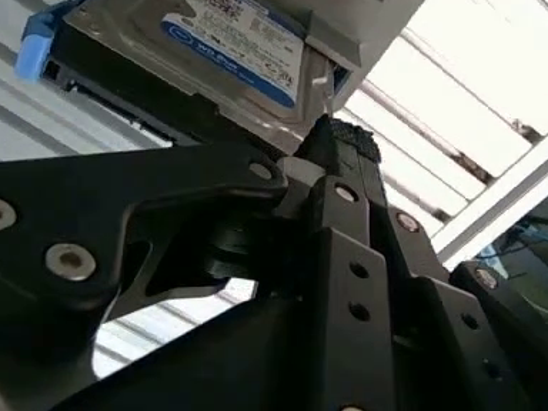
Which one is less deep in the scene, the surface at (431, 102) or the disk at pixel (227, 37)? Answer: The disk at pixel (227, 37)
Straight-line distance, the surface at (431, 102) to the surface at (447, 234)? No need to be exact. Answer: 10cm
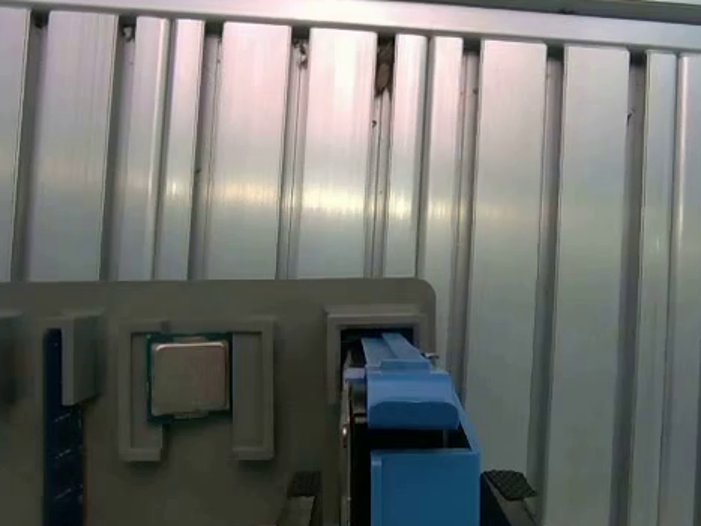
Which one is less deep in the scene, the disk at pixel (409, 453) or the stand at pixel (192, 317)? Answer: The disk
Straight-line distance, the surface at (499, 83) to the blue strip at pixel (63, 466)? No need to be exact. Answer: 25cm
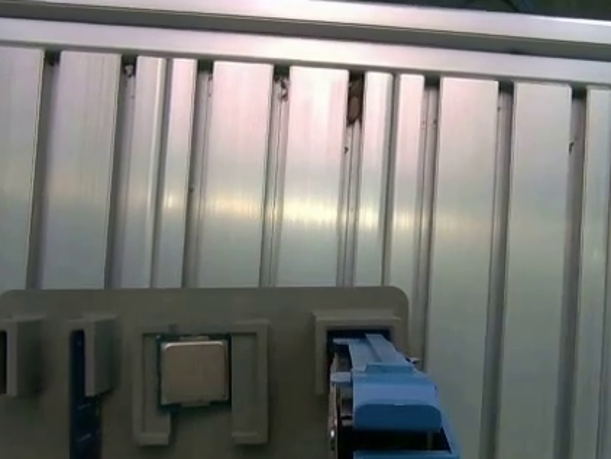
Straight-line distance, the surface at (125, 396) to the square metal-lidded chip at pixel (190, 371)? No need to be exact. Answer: 4cm
